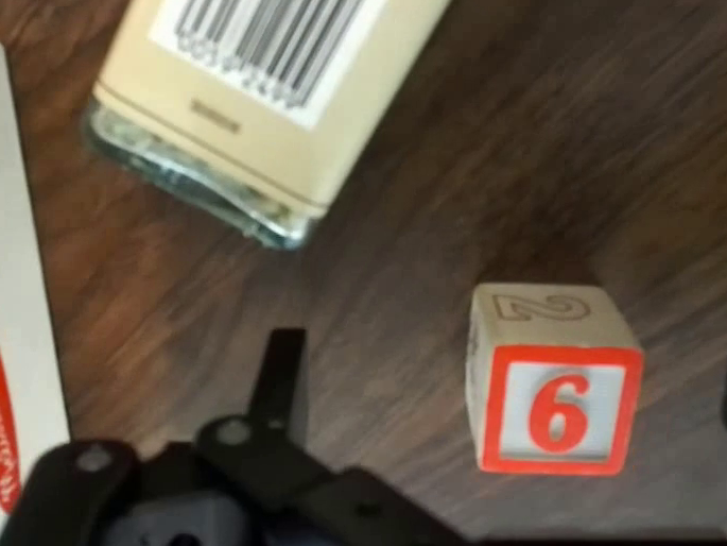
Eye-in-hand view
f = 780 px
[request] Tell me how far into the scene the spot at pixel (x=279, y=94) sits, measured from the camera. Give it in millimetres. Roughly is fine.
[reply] 120
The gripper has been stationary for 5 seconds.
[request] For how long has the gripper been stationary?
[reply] 5 seconds.
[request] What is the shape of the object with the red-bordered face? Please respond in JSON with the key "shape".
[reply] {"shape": "cube"}
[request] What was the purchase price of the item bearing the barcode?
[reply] The photo cannot show that.
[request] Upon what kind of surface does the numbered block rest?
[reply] A dark wood-grain surface.
